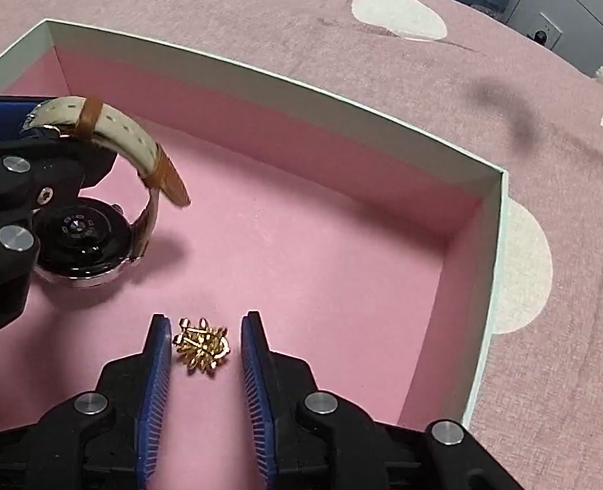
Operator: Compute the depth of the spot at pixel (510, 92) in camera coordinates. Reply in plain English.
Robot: The spot at pixel (510, 92) sits about 8.9 in away.
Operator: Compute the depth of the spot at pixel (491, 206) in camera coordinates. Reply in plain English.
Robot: The spot at pixel (491, 206) sits about 5.1 in away.
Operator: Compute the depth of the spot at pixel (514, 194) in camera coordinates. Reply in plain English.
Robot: The spot at pixel (514, 194) sits about 7.4 in away.
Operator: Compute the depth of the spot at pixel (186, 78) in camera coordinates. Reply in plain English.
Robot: The spot at pixel (186, 78) sits about 5.8 in away.
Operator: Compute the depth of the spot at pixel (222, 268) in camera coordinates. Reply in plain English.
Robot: The spot at pixel (222, 268) sits about 5.9 in away.
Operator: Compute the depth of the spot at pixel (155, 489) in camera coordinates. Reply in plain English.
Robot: The spot at pixel (155, 489) sits about 4.4 in away.
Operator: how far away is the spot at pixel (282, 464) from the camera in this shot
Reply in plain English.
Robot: The spot at pixel (282, 464) sits about 2.7 in away.
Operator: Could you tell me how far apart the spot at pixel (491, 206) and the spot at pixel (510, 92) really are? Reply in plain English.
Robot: approx 5.6 in
